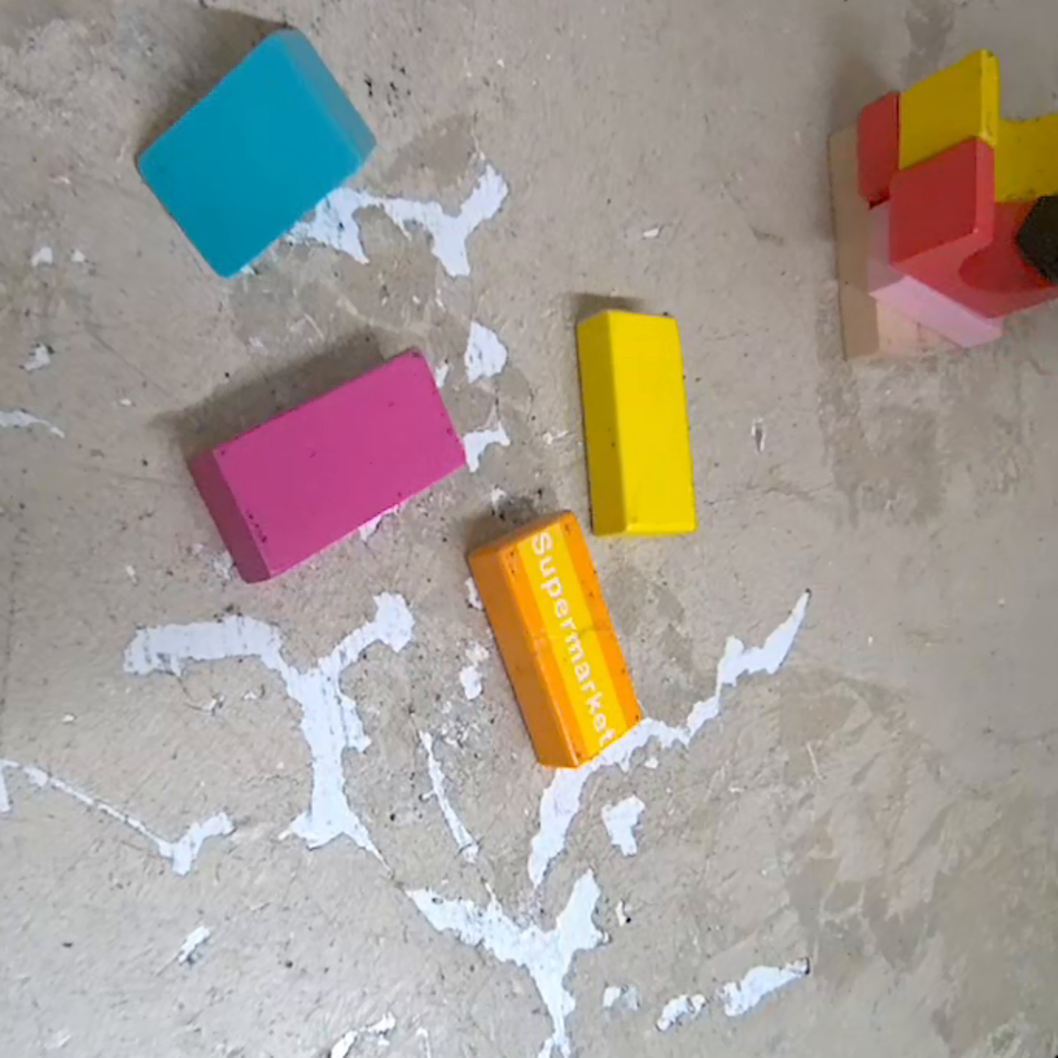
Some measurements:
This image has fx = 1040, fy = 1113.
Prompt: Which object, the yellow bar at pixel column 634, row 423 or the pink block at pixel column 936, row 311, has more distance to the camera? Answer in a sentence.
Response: Given the yellow bar at pixel column 634, row 423 and the pink block at pixel column 936, row 311, the farther one from the lens is the pink block.

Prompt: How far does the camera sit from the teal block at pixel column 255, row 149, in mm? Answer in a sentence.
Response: The teal block at pixel column 255, row 149 lies at roughly 224 mm from the camera.

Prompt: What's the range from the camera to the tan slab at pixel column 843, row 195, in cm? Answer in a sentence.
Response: The z-distance from the camera to the tan slab at pixel column 843, row 195 is 37.2 cm.

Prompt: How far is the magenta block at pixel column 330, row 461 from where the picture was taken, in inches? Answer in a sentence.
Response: From the lens, the magenta block at pixel column 330, row 461 is about 9.2 in away.

